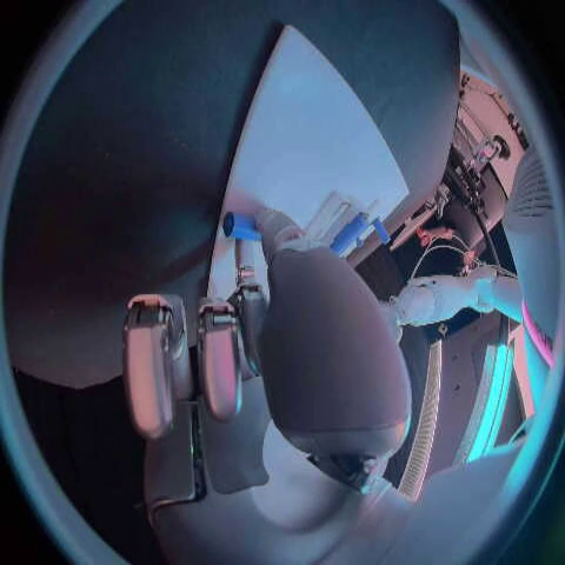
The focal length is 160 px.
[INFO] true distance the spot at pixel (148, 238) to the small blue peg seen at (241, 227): 67 millimeters
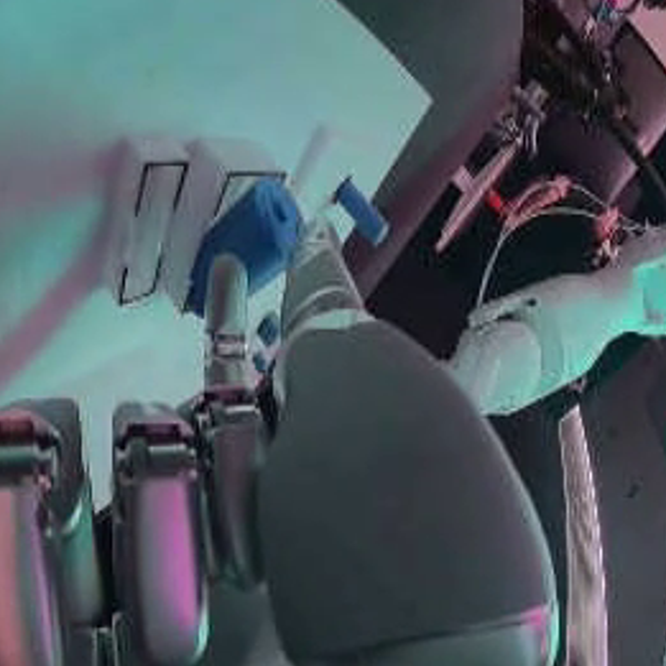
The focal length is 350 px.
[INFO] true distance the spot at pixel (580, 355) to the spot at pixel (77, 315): 515 millimeters
